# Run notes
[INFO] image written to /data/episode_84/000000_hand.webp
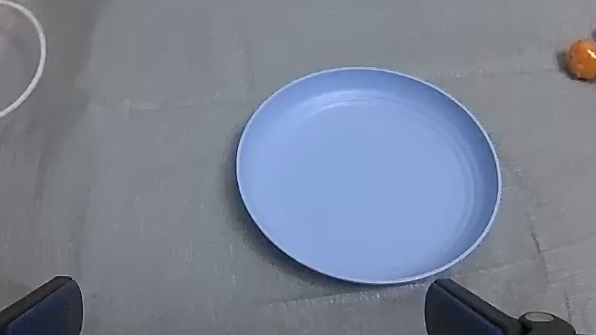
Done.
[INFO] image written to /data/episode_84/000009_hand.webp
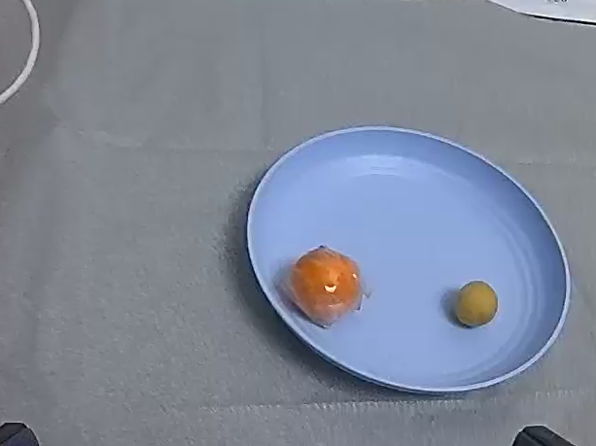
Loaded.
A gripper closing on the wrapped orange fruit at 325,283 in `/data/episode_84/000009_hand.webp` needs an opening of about 41 millimetres.
